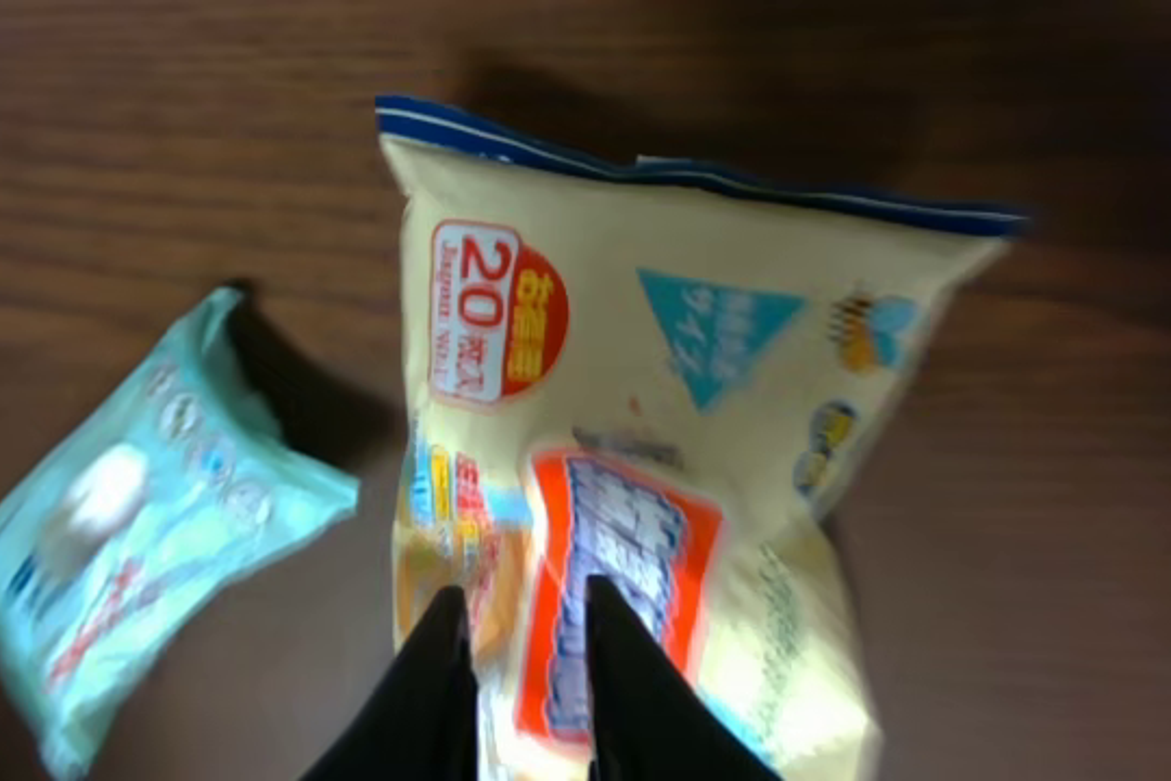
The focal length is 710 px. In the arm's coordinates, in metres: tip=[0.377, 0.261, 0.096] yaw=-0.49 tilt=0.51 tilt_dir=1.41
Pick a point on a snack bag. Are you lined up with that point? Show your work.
Snack bag: at (170, 500)
Where the gripper would land: (554, 566)
Offset right in the image ≈ -0.105 m
Offset up in the image ≈ 0.010 m
Image right, in the arm's axes = (cos(yaw), sin(yaw)) = (cos(-0.49), sin(-0.49)) = (0.882, -0.471)
Image up, in the arm's axes = (-sin(yaw), cos(yaw)) = (0.471, 0.882)
Move = offset right × image right + offset up × image up = -0.105 × (0.882, -0.471) + 0.010 × (0.471, 0.882) = (-0.088, 0.058) m
Goal = tip + move = (0.377, 0.261) + (-0.088, 0.058) = (0.289, 0.319) m
Distance to move = √((-0.088)² + 0.058²) = 0.105 m
Lined up (within 0.02 m)? 0.105 ≥ 0.02, so no
